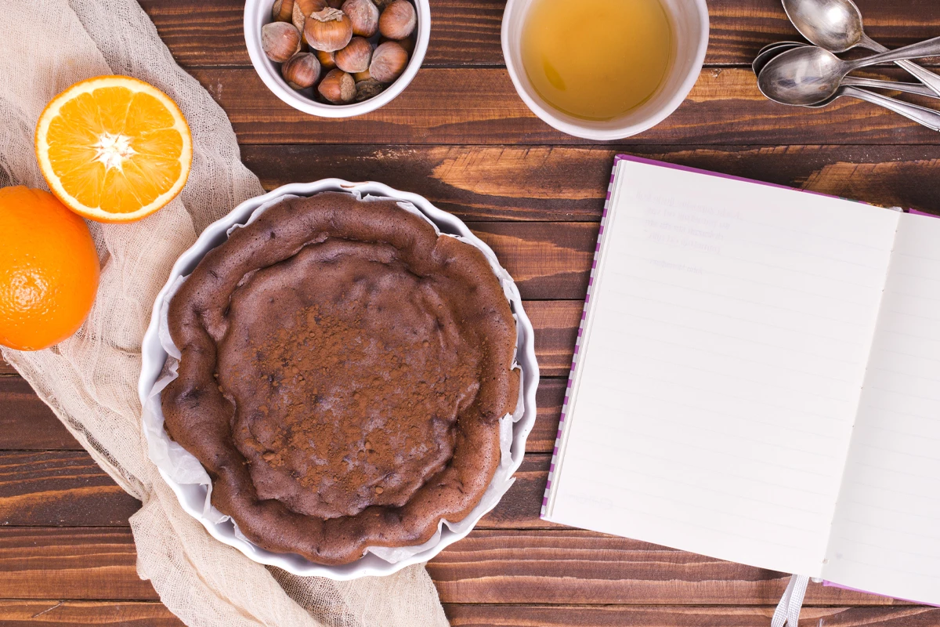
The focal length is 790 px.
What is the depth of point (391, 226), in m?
0.399
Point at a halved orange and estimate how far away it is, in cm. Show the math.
Location: (113, 147)
Opposite edges: (36, 131), (189, 164)
Size in the image = sqrt((189 - 36)^2 + (164 - 131)^2) = 157 px
Physical size ≈ 8.0 cm
Depth = focal length * physical size / size in the image = 790 * 8.0 / 157 = 40.3 cm
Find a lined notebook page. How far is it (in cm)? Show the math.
Location: (720, 367)
Opposite edges: (677, 547), (762, 186)
Size in the image = sqrt((762 - 677)^2 + (547 - 186)^2) = 371 px
Physical size ≈ 21.0 cm
Depth = focal length * physical size / size in the image = 790 * 21.0 / 371 = 44.7 cm
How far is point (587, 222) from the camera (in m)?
0.455
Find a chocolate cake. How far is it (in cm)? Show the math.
Location: (342, 376)
Opposite edges: (328, 193), (353, 559)
Size in the image = sqrt((353 - 328)^2 + (559 - 193)^2) = 367 px
Physical size ≈ 18.5 cm
Depth = focal length * physical size / size in the image = 790 * 18.5 / 367 = 39.8 cm
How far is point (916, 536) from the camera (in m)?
0.451
